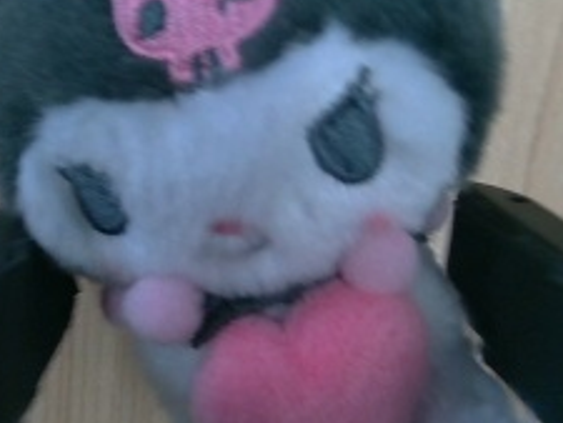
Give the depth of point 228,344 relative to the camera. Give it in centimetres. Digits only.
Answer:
6.3
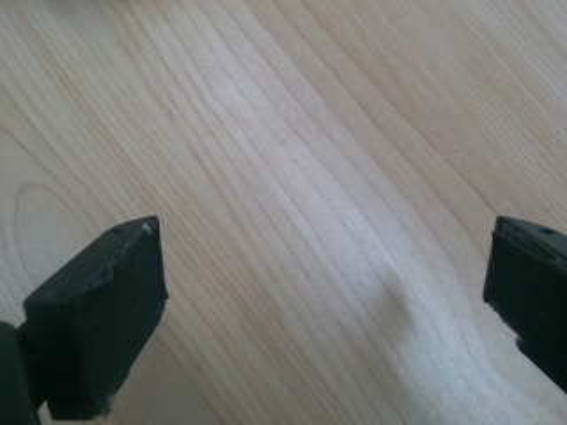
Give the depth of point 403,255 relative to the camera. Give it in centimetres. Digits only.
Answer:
13.6
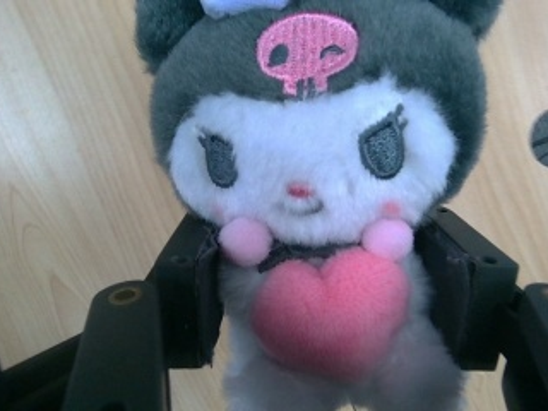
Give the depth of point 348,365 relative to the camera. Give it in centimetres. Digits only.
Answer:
7.1
